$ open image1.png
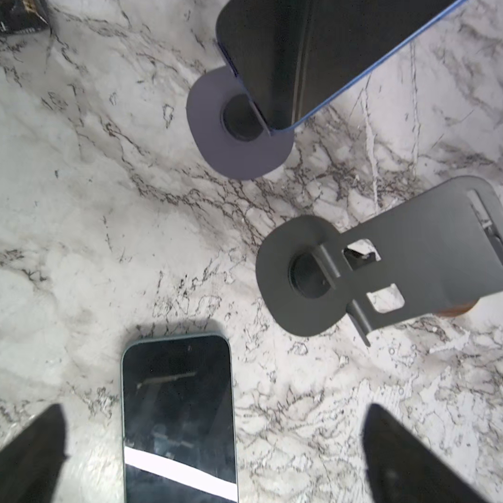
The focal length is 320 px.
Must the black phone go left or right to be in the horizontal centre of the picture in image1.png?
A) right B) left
A) right
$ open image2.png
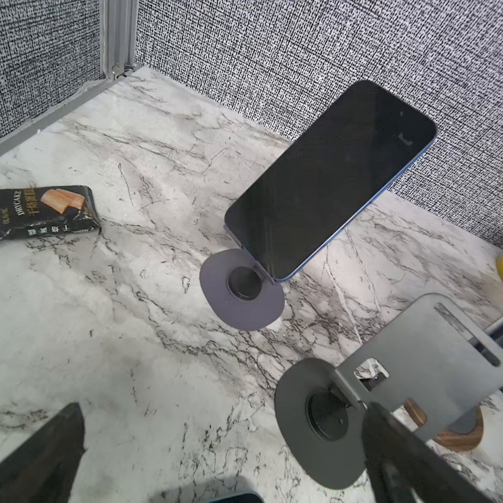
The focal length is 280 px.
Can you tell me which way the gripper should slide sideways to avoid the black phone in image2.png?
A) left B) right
A) left
